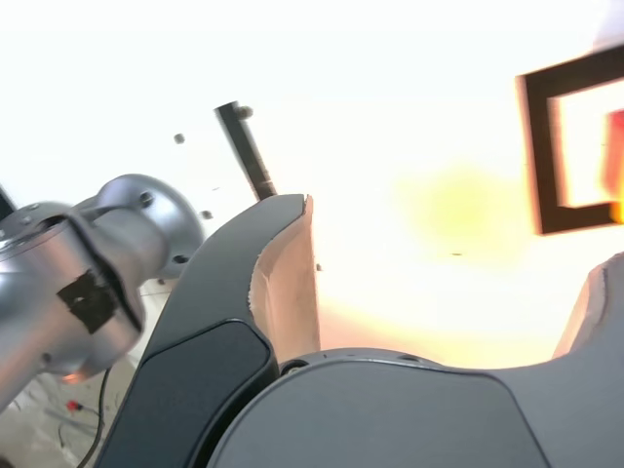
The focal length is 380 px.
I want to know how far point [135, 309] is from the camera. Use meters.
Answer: 0.288
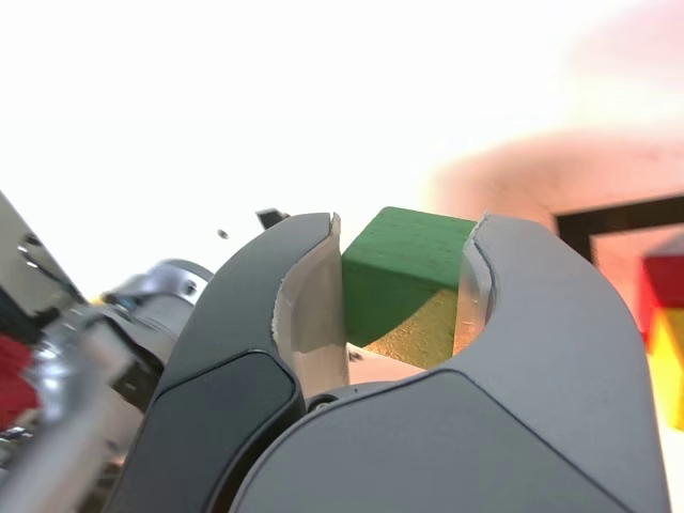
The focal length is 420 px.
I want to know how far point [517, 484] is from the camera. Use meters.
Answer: 0.050
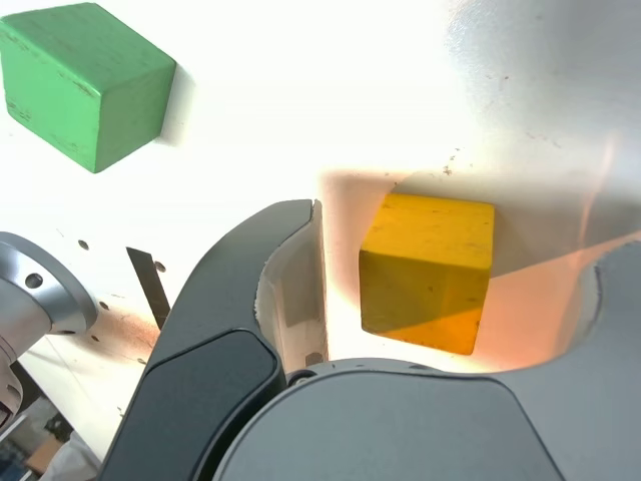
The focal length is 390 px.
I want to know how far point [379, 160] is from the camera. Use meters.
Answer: 0.146
